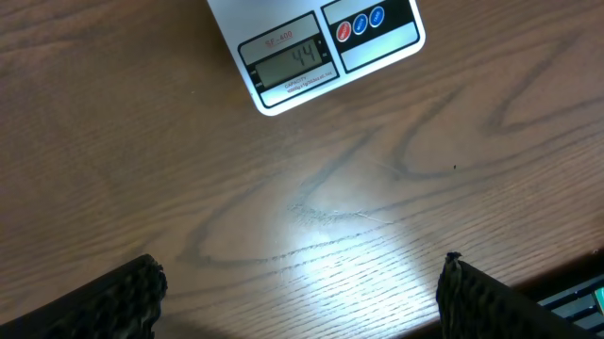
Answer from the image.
[request] what is distance between the surface at (307, 271) and the display at (291, 64)
A. 189 millimetres
B. 28 millimetres
C. 53 millimetres
D. 100 millimetres
[reply] A.
[request] Give me the depth of the surface at (310, 126).
A. 966 millimetres
B. 635 millimetres
C. 417 millimetres
D. 274 millimetres
[reply] D.
[request] How far from the camera would you say the surface at (88, 32) is?
A. 262 millimetres
B. 407 millimetres
[reply] A.
[request] Between the display at (291, 64) and the surface at (307, 271), which is at greater depth?
A. the display at (291, 64)
B. the surface at (307, 271)
[reply] B.
